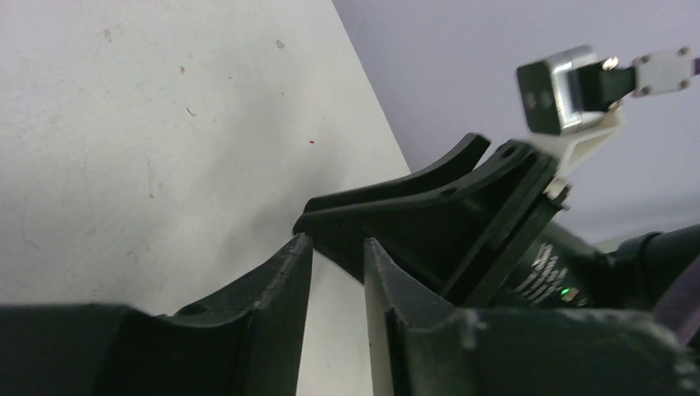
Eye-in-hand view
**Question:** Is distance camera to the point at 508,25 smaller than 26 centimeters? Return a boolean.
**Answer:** false

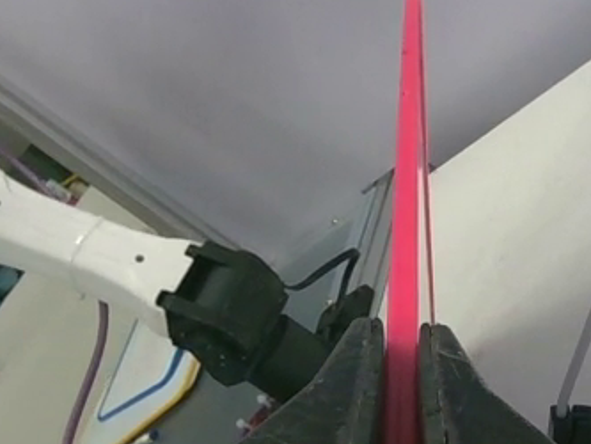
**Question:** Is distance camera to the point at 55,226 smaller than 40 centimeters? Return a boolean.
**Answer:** false

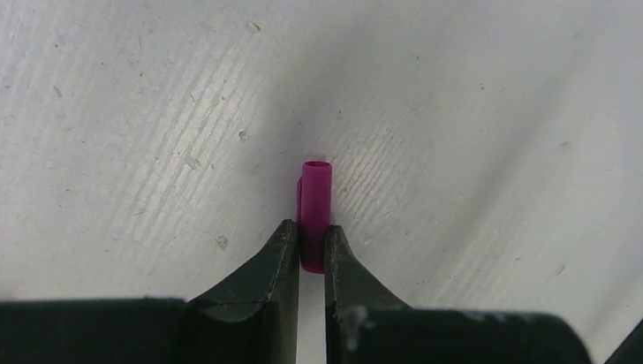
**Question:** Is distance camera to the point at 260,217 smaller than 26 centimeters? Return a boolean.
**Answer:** true

